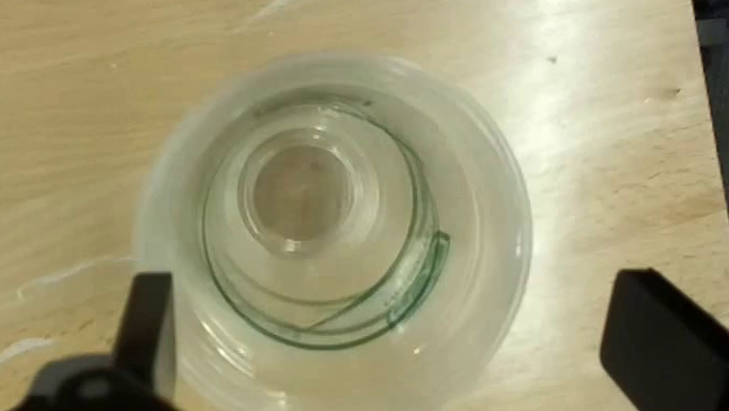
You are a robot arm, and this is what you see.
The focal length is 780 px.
### Looking at this photo, what's the depth of the point at (x=298, y=69) (cm)?
31.0cm

### As seen in the photo, which lies farther from the camera: the point at (x=547, y=177) or the point at (x=122, y=203)?
the point at (x=547, y=177)

### The point at (x=491, y=85) — depth (cm)?
33.8cm

### What depth would a depth sensor at the camera report for the point at (x=203, y=256) (cm)?
29.9cm

### The point at (x=429, y=4) is how far from the camera (cm)?
32.9cm

